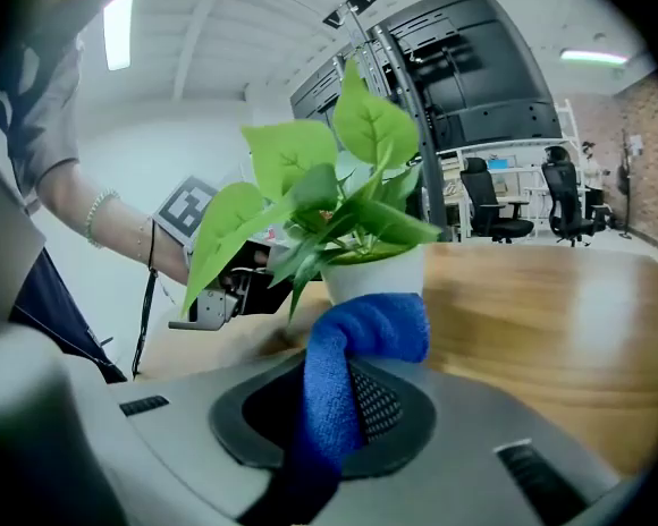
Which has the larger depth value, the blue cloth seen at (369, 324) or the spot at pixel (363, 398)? blue cloth seen at (369, 324)
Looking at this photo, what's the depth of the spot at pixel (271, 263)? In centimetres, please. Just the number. 16.3
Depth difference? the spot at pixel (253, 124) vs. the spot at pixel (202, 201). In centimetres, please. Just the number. 148.7
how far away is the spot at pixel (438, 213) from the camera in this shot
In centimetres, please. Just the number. 46.2
